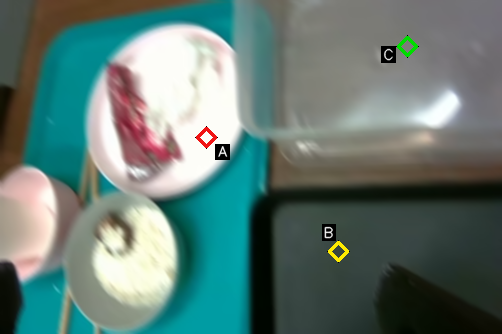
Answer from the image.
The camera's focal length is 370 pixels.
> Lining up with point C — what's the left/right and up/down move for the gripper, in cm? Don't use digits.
Right by eighteen centimetres; up by two centimetres
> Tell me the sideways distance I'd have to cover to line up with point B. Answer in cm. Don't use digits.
Right by eleven centimetres
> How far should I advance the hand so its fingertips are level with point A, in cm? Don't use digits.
Twenty-seven centimetres
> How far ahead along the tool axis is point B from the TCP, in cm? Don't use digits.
Seventeen centimetres
